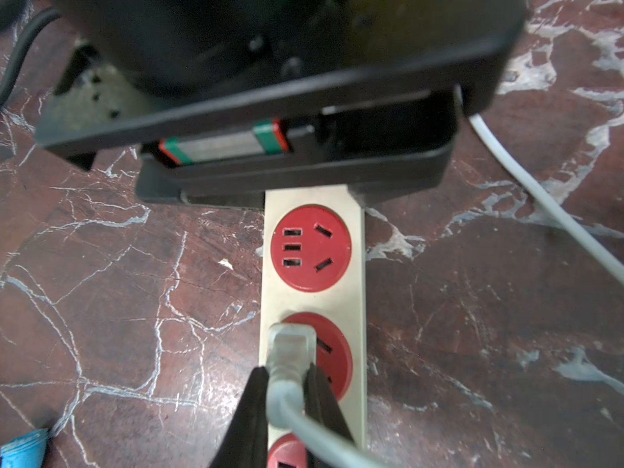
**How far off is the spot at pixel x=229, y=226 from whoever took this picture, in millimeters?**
158

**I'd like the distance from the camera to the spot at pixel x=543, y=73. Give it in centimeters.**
15.1

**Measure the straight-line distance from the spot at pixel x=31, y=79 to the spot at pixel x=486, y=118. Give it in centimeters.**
33.4

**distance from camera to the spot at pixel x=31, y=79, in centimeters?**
19.3

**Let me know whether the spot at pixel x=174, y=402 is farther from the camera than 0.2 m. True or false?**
false

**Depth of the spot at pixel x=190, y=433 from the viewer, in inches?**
5.7

